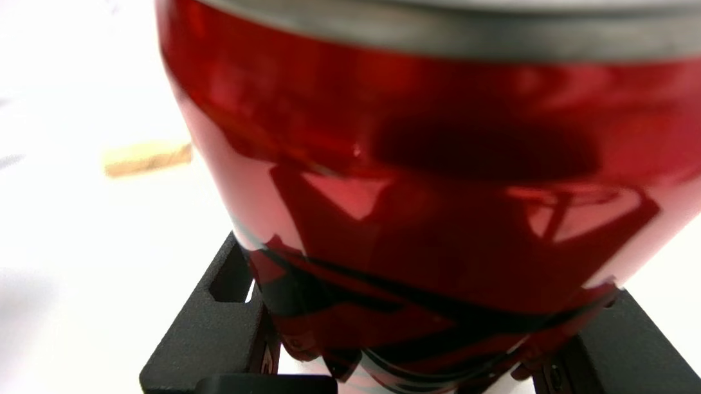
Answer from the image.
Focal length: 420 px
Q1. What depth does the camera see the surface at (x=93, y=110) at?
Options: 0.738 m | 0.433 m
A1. 0.433 m

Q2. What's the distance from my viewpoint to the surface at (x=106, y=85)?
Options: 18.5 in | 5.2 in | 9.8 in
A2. 18.5 in

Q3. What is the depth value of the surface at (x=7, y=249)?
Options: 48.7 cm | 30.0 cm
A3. 30.0 cm

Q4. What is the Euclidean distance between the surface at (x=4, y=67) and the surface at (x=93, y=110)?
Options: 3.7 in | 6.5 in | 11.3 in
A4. 6.5 in

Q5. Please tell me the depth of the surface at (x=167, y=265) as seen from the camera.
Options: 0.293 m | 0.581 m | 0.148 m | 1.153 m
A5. 0.293 m

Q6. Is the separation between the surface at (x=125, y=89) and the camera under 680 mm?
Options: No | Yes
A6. Yes

